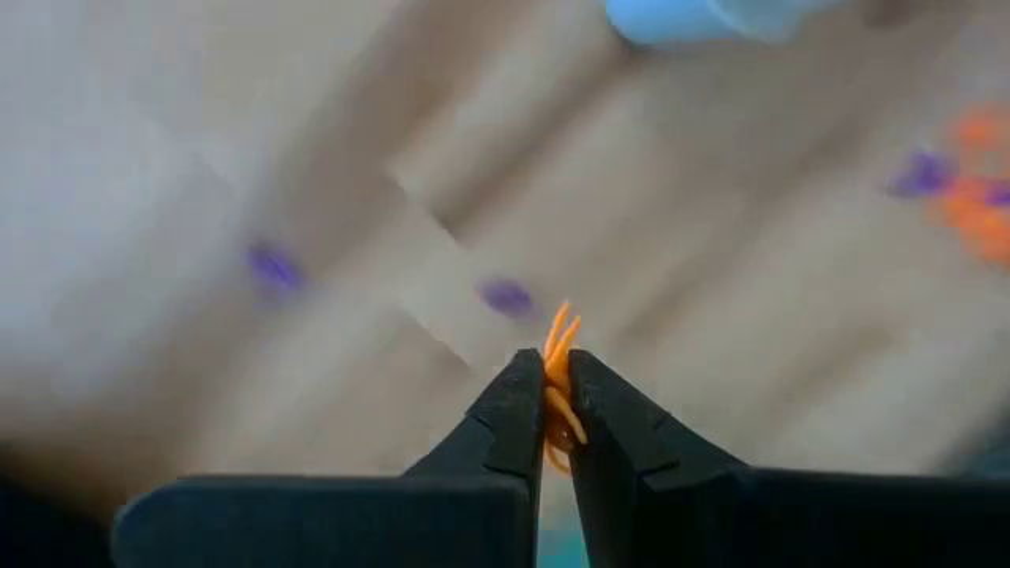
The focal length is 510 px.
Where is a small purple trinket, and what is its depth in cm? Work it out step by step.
Location: (502, 292)
Opposite edges: (483, 298), (531, 298)
Span in the image = 531 - 483 = 48 px
Real span ~ 2.3 cm
Distance from the camera = focal length * real span / span in the image = 510 * 2.3 / 48 = 24.4 cm
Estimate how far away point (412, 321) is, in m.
0.24
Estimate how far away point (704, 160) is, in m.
0.24
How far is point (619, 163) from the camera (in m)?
0.23
